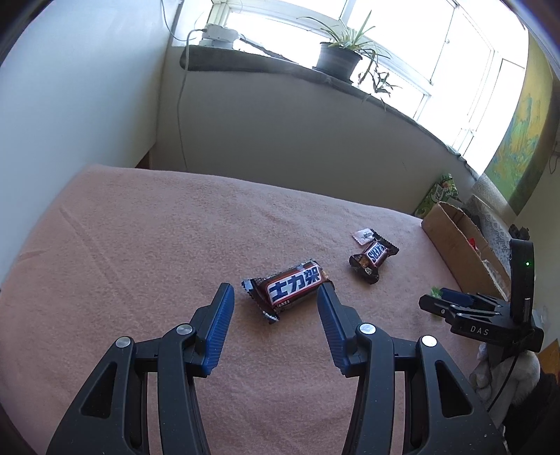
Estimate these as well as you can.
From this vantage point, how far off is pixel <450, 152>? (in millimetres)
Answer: ~696 mm
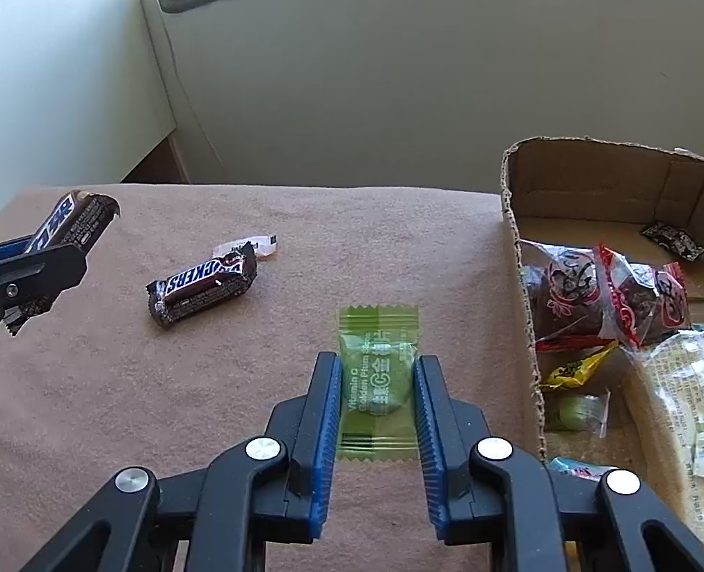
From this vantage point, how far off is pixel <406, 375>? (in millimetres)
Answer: ~118 mm
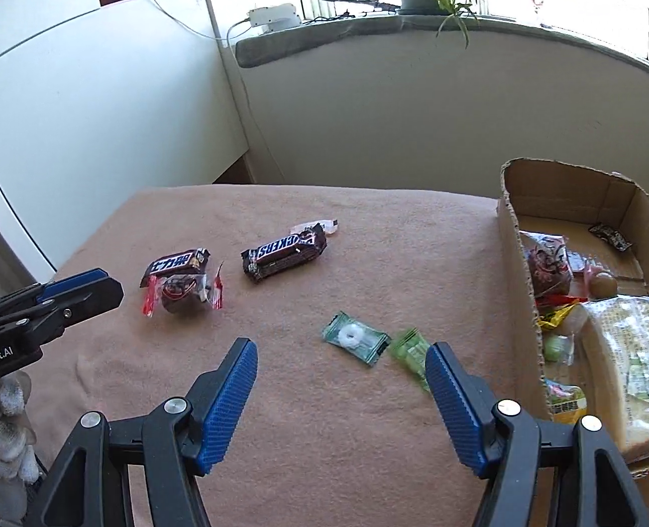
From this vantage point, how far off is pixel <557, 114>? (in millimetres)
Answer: ~464 mm
